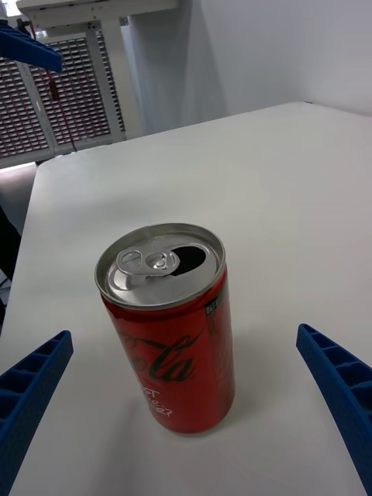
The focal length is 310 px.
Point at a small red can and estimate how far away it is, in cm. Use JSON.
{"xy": [175, 341], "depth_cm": 11.1}
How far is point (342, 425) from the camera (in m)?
0.097
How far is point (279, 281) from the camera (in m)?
0.246
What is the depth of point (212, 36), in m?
1.040
